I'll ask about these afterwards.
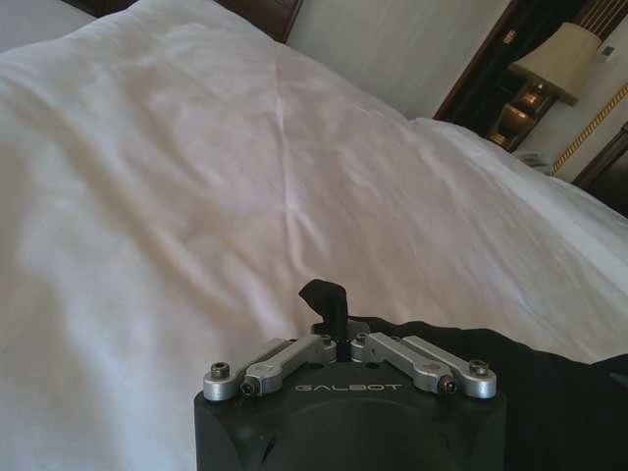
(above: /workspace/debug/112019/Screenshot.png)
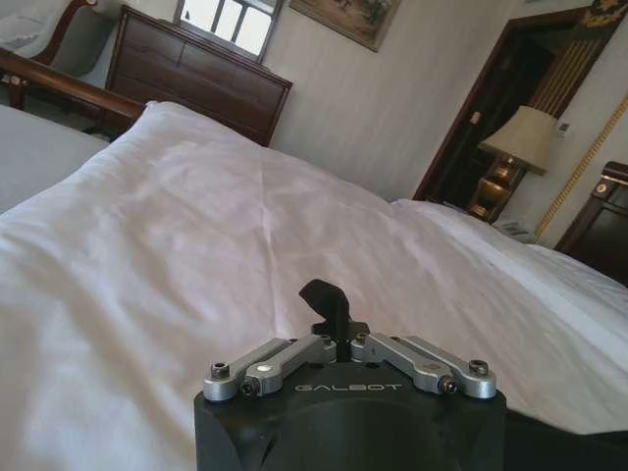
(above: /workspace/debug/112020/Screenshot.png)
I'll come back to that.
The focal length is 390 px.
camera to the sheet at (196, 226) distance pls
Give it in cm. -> 54.3
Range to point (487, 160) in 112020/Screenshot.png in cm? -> 355.5
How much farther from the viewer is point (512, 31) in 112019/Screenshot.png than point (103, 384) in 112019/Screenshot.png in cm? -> 294.9
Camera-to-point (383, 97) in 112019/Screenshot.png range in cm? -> 342.1
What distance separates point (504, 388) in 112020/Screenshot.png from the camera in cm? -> 53.0
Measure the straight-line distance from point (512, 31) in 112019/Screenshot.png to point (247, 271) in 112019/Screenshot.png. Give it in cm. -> 370.9
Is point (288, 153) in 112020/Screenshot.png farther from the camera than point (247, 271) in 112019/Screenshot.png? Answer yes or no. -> Yes
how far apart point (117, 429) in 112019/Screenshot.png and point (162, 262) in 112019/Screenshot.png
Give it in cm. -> 10.2
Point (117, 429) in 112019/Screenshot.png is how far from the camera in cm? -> 15.6
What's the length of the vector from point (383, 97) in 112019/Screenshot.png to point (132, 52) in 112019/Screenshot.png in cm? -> 317.6
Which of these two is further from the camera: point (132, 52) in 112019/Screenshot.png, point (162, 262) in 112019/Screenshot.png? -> point (132, 52) in 112019/Screenshot.png
